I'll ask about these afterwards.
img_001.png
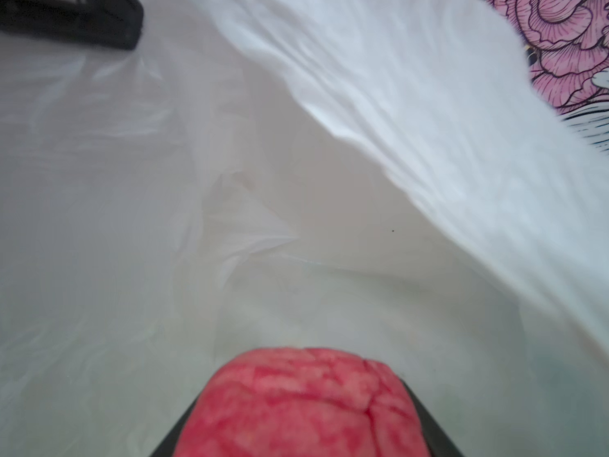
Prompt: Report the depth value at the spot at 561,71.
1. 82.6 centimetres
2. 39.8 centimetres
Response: 2

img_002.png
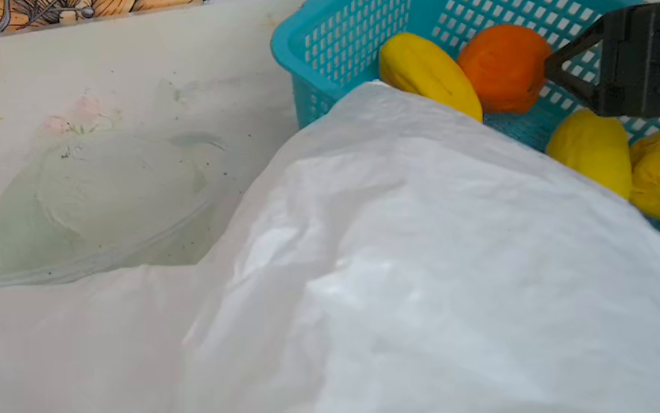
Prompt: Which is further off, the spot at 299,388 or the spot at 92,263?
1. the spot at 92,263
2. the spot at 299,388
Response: 1

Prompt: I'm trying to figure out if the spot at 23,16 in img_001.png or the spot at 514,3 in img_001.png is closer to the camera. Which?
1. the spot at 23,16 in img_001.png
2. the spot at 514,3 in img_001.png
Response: 1

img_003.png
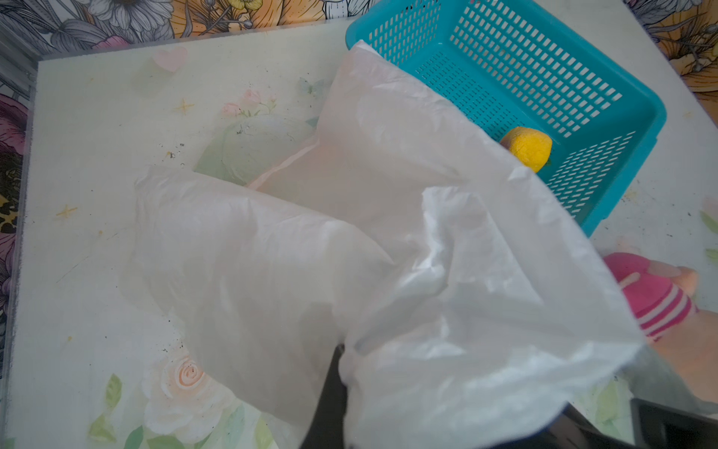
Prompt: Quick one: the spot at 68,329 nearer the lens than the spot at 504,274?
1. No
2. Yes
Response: 1

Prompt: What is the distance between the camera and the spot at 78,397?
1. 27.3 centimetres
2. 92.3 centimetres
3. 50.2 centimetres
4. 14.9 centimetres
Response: 1

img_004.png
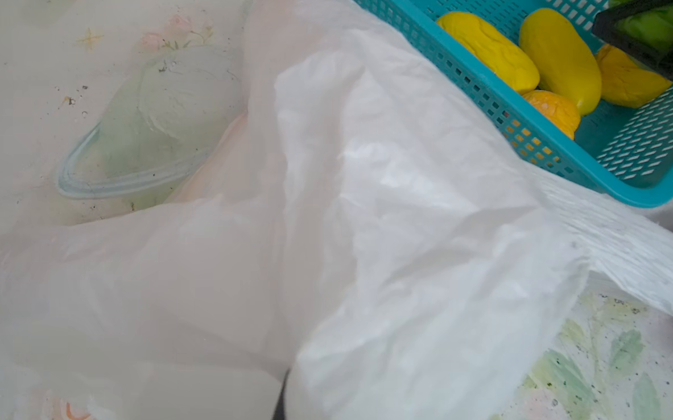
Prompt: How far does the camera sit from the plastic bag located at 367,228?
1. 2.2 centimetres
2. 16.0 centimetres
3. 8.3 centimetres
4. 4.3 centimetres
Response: 3

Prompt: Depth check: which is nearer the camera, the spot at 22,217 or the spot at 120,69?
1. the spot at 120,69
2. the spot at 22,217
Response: 2

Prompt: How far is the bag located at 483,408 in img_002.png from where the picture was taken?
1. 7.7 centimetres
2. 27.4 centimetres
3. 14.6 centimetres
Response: 1

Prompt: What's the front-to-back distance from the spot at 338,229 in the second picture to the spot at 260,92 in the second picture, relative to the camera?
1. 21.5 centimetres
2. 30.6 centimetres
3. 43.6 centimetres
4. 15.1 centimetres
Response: 3

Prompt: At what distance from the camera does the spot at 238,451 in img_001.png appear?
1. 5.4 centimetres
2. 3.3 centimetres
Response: 1

